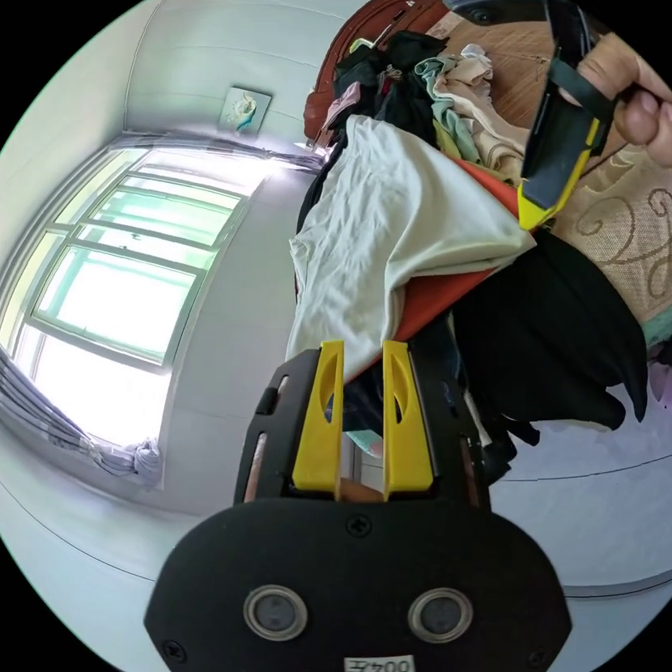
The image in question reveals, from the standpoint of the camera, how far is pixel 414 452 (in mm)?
66

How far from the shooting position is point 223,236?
1.81 m

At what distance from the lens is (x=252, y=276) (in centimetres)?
174.3

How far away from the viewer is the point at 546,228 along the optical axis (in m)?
0.18

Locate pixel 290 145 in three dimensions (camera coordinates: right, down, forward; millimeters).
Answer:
(-620, -2359, 2280)

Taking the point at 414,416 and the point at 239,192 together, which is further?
the point at 239,192

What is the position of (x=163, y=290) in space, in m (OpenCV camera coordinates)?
(-1.298, -0.354, 1.452)

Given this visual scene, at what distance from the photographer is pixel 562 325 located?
6.90 inches

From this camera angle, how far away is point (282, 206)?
7.073 ft

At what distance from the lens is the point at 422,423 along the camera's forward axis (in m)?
0.07

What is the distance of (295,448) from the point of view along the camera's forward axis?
0.227 ft

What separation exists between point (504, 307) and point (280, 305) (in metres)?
1.65

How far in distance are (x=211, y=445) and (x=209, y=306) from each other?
0.94 metres

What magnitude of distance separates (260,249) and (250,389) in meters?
1.17

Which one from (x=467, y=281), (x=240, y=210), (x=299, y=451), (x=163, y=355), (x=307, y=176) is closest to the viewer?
(x=299, y=451)

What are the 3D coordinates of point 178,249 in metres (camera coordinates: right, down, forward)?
(-1.315, -0.720, 1.601)

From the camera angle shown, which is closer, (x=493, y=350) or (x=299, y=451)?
(x=299, y=451)

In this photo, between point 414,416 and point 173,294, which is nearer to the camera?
point 414,416

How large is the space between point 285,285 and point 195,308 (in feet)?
2.35

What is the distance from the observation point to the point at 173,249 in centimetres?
158.0

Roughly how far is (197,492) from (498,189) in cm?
170.0

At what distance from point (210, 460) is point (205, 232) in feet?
5.97

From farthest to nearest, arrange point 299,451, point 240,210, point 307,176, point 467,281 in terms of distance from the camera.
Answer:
point 307,176
point 240,210
point 467,281
point 299,451
